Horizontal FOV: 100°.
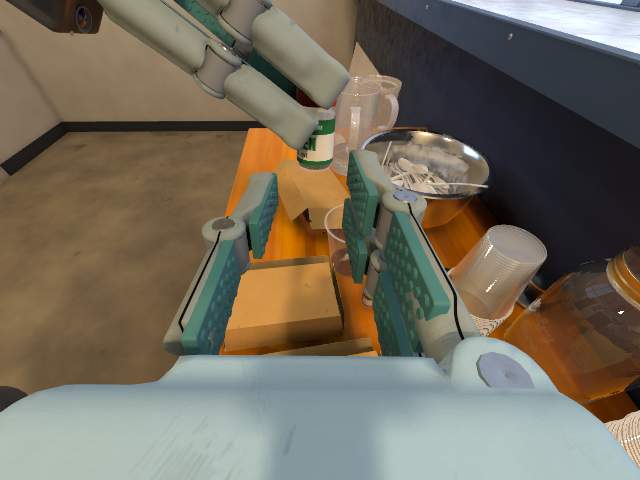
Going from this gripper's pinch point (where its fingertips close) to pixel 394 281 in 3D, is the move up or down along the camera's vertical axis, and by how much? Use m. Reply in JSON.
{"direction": "down", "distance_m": 0.028}

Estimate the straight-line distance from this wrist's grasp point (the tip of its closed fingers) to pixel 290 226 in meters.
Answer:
0.429

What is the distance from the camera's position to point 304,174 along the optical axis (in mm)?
555

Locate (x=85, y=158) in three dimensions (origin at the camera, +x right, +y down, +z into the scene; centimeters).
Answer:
(-184.6, -64.2, 212.8)

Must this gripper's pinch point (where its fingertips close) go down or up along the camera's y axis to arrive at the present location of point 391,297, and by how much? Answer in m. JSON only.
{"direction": "down", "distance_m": 0.035}

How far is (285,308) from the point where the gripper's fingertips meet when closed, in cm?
26.8

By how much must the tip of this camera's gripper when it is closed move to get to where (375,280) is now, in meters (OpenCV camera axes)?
(0.026, 0.032, -0.024)

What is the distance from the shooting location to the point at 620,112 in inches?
9.73

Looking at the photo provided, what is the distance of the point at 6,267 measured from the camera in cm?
138.7

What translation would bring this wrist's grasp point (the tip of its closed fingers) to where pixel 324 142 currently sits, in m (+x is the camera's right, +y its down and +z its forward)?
(0.007, -0.041, 0.029)

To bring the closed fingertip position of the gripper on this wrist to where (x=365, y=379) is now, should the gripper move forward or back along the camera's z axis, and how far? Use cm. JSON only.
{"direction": "back", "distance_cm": 8.8}

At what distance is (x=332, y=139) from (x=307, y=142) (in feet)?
0.052

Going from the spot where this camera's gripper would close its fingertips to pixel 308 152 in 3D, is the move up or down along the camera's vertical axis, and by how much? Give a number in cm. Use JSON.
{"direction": "up", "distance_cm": 3.6}

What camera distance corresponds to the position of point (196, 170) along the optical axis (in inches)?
80.41

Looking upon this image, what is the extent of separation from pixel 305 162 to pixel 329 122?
2.7 cm

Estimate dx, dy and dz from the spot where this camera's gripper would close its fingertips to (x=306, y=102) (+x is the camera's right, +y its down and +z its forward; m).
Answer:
(-0.003, -0.058, 0.017)

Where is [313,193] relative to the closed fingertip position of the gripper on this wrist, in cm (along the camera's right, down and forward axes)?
(-0.8, -7.2, 38.0)

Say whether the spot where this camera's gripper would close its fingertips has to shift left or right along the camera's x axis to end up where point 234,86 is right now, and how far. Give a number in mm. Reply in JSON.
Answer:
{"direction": "left", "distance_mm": 35}

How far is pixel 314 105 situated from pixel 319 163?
1.27 inches

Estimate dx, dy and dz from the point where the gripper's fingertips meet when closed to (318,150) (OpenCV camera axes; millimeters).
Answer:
(3, -37, 30)
